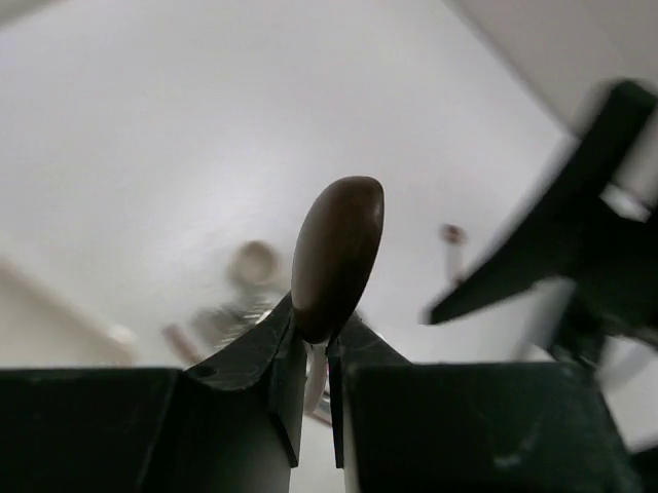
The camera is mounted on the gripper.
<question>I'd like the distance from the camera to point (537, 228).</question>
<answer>About 16.0 centimeters</answer>
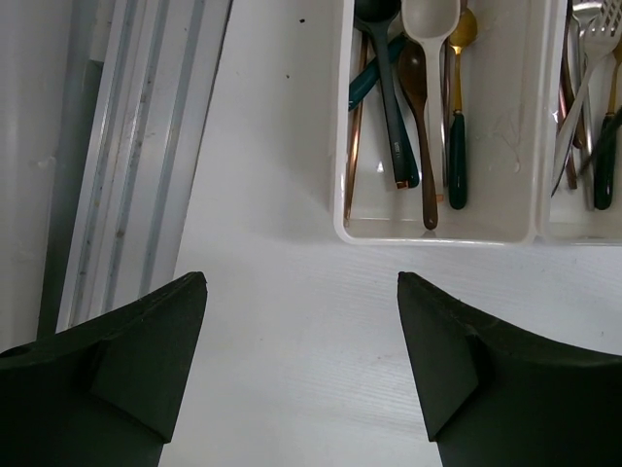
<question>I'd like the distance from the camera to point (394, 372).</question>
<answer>About 35.8 centimeters</answer>
